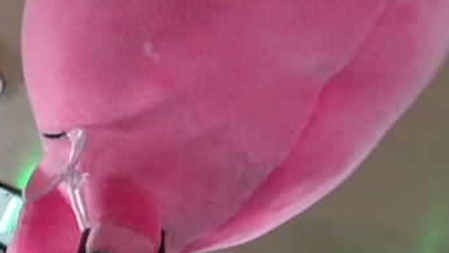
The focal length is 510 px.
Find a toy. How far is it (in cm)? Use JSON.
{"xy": [238, 13], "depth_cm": 13.6}
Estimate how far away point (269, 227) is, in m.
0.163
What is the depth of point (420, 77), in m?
0.162
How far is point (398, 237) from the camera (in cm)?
49.5
